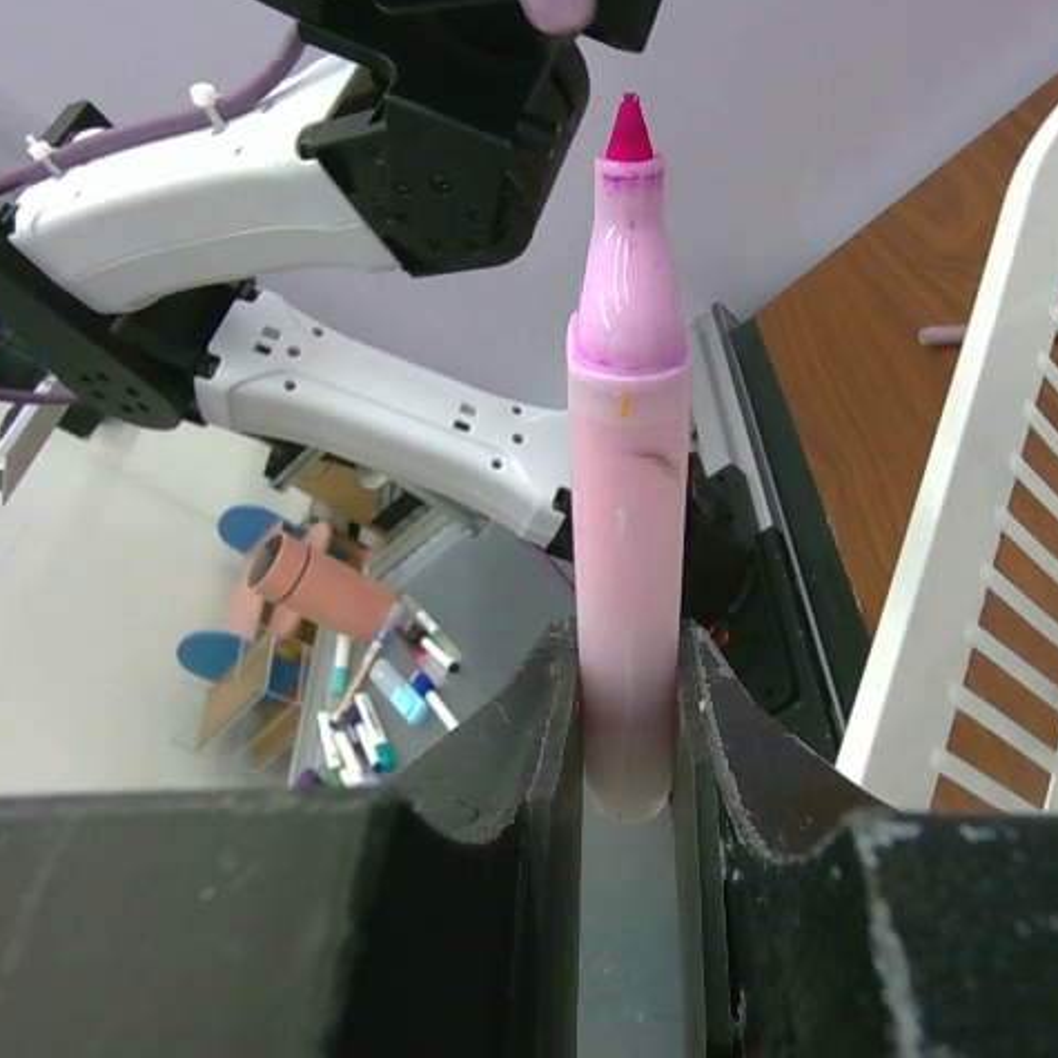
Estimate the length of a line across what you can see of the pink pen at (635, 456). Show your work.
Real size ≈ 1.4 cm
Opposite edges: (571, 456), (689, 456)
Size in the image = 689 - 571 = 118 px
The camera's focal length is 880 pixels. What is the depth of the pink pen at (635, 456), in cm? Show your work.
Distance = focal length × real size / size in the image = 880 × 1.4 / 118 = 10.4 cm
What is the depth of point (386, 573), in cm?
94.9
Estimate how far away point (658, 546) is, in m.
0.110
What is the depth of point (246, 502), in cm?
283.7
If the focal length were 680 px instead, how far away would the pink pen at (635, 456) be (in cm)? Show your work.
Distance = focal length × real size / size in the image = 680 × 1.4 / 118 = 8.1 cm
